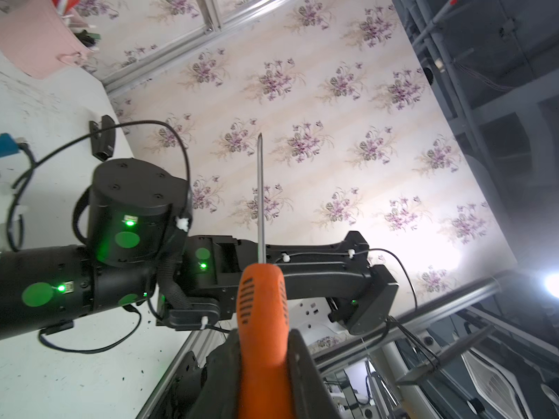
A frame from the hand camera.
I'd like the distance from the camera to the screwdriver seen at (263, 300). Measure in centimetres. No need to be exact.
about 9 cm
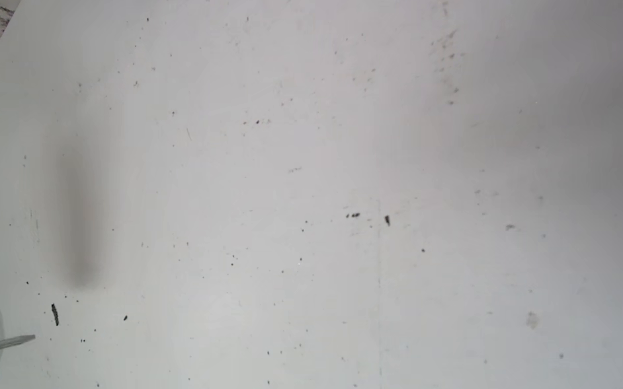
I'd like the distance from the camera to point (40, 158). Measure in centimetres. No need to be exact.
about 48 cm
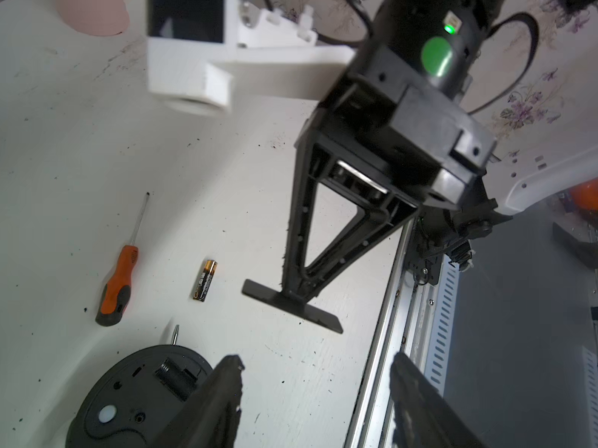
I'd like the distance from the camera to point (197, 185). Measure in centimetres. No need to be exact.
about 39 cm
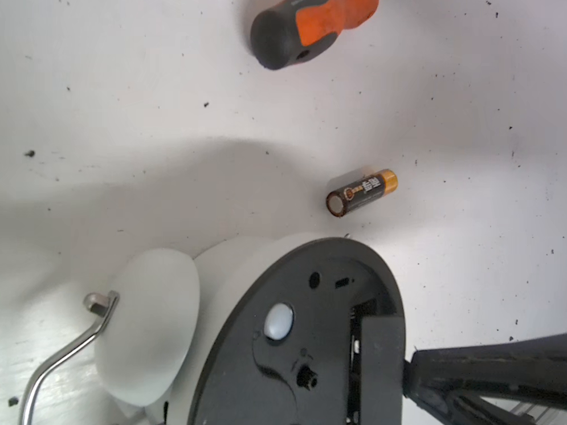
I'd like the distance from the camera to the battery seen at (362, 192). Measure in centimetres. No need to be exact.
about 22 cm
